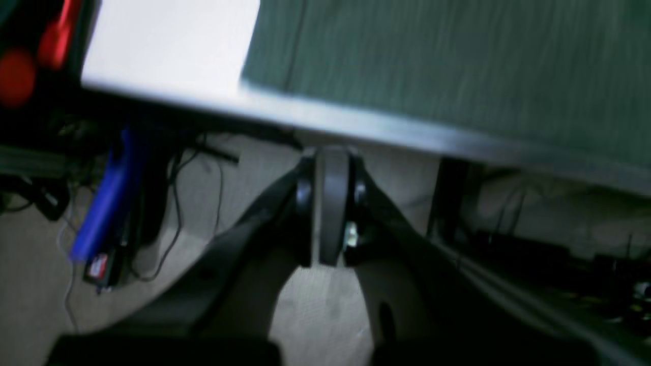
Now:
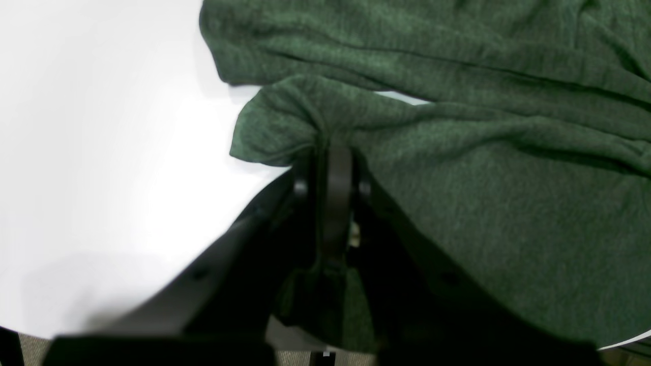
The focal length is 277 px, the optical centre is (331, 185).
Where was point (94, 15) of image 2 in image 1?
out of view
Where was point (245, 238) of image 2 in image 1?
on the gripper
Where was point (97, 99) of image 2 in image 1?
[244, 0]
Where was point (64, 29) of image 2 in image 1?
out of view
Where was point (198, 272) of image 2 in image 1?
on the gripper
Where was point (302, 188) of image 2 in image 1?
on the gripper
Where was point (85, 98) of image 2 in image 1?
[237, 0]
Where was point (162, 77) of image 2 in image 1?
out of view
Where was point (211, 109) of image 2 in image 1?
out of view
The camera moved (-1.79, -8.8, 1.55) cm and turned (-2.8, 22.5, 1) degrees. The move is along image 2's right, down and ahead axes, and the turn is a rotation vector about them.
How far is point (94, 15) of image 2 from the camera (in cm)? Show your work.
In image 1: out of view, so can't triangulate
Depth: about 12.1 cm
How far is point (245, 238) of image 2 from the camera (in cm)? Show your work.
In image 1: it moves with the camera, so can't triangulate
Depth: about 7.4 cm
